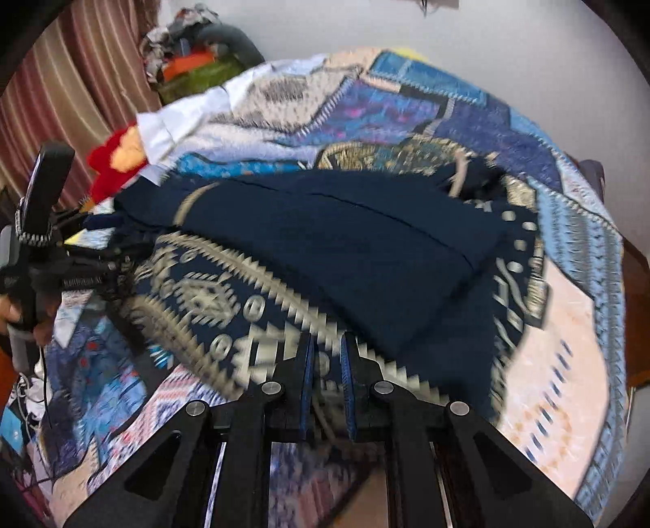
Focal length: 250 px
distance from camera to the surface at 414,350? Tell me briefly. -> Somewhere near 10.9 centimetres.
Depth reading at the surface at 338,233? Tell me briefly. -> Somewhere near 13.5 centimetres.
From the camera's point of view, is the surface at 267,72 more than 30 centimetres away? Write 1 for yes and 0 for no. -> 1
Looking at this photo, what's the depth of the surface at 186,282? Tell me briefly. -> Approximately 15.0 centimetres.
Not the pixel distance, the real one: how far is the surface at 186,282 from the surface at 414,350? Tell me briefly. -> It's about 14.6 centimetres.
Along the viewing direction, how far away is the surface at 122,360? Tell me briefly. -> The surface at 122,360 sits about 18.5 centimetres away.
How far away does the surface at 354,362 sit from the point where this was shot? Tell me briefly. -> Depth: 9.1 centimetres.
